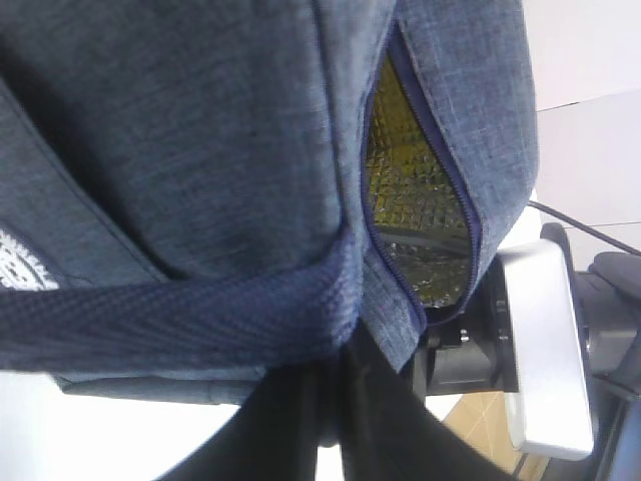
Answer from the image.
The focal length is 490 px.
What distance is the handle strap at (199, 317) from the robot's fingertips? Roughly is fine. 4 centimeters.
